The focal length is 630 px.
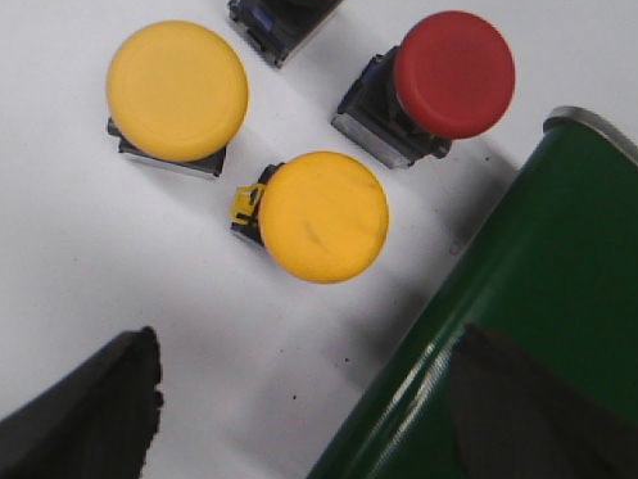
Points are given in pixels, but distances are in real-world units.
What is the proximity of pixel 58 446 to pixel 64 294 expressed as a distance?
0.167 metres

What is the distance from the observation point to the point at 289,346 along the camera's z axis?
25.1 centimetres

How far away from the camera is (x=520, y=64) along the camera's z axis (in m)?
0.276

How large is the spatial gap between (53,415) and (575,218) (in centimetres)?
16.8

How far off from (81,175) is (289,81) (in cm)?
8.9

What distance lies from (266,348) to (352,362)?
36 mm

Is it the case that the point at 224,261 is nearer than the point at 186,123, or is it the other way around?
the point at 186,123

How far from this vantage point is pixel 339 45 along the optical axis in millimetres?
257

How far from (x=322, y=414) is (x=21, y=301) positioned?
122 millimetres

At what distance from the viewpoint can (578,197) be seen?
0.202 metres

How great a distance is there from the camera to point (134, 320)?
0.238 m

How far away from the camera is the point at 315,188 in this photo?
0.178 metres

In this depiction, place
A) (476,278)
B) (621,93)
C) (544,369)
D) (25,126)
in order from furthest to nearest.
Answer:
(621,93) → (25,126) → (476,278) → (544,369)

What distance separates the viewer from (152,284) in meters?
0.240

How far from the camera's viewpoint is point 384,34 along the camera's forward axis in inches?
10.29

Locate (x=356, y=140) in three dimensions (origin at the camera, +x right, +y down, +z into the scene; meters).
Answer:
(0.015, -0.040, 0.252)

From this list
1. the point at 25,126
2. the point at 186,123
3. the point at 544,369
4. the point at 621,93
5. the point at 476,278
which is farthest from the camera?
the point at 621,93

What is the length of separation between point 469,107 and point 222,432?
0.151 m

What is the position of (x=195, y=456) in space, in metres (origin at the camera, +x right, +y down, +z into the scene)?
(-0.047, 0.083, 0.243)

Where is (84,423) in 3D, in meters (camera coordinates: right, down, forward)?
(-0.032, 0.025, 0.087)

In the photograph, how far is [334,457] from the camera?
18.9 centimetres

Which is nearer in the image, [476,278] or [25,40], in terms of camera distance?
[476,278]
